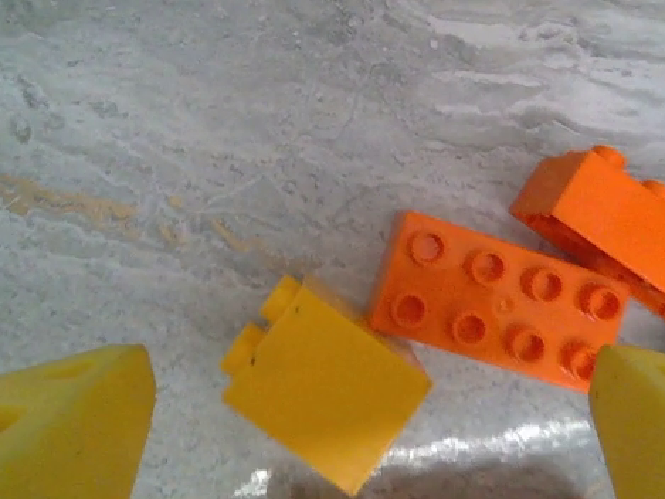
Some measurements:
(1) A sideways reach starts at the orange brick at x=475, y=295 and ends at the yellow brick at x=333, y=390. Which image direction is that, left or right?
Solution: left
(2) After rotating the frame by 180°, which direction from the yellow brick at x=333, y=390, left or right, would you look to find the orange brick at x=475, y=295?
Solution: left
